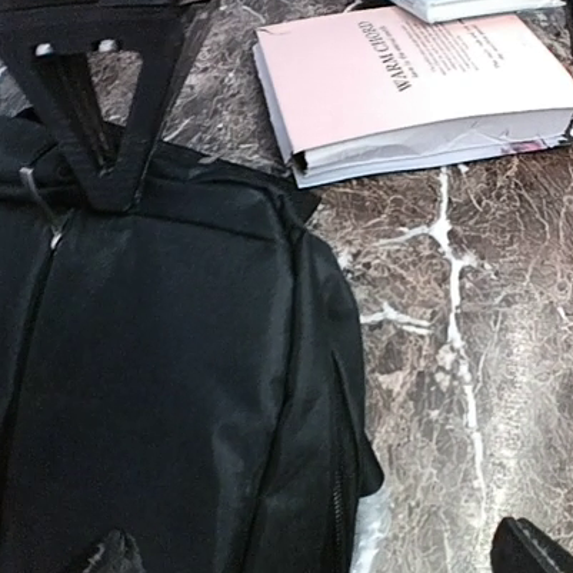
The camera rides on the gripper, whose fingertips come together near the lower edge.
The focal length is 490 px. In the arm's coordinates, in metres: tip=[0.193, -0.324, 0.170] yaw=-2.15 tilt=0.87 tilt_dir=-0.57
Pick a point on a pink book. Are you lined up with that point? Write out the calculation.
Pink book: pixel (375, 92)
Going straight down, the gripper lands at: (323, 532)
Error right in the image ~ 0.042 m
Error up in the image ~ 0.258 m
Image right, in the arm's axes = (cos(yaw), sin(yaw)) = (cos(-2.15), sin(-2.15)) = (-0.547, -0.837)
Image up, in the arm's axes = (-sin(yaw), cos(yaw)) = (0.837, -0.547)
Move = error right * image right + error up * image up = 0.042 * (-0.547, -0.837) + 0.258 * (0.837, -0.547) = (0.193, -0.176) m
Target = tip + move = (0.193, -0.324) + (0.193, -0.176) = (0.386, -0.500) m
Distance to move = sqrt(0.193**2 + (-0.176)**2) = 0.261 m
Lined up (within 0.02 m)? 0.261 >= 0.02, so no
